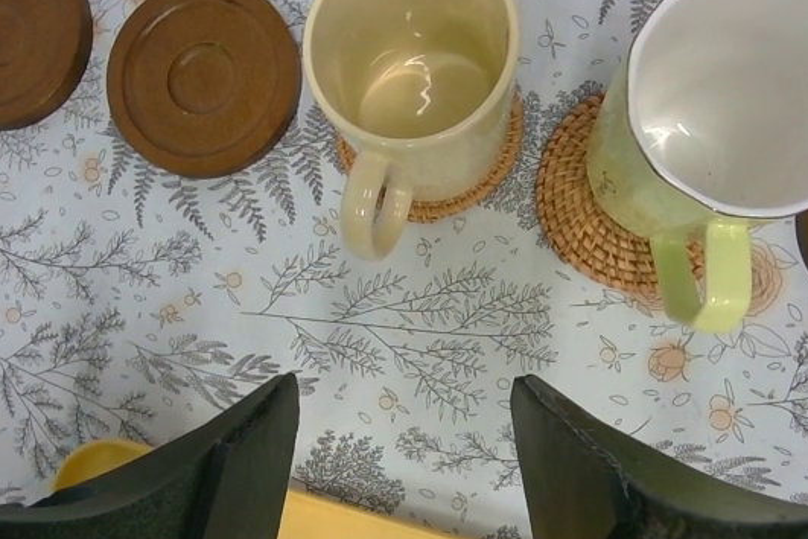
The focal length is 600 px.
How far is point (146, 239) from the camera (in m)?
0.334
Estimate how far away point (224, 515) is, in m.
0.092
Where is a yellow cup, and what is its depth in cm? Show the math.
Pixel: (92, 460)
Opposite edges: (57, 474), (134, 441)
Size in pixels = √((134 - 57)² + (474 - 441)²) = 84 px
Physical size ≈ 4.7 cm
Distance from the camera = focal length · physical size / size in pixels = 600 · 4.7 / 84 = 33.6 cm
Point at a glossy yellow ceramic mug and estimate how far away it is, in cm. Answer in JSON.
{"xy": [744, 114], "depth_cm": 25.6}
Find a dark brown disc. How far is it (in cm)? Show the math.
Pixel: (204, 69)
Opposite edges: (134, 148), (273, 9)
Size in pixels = √((273 - 134)² + (148 - 9)²) = 197 px
Physical size ≈ 10.7 cm
Distance from the camera = focal length · physical size / size in pixels = 600 · 10.7 / 197 = 32.6 cm
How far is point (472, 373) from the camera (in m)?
0.312
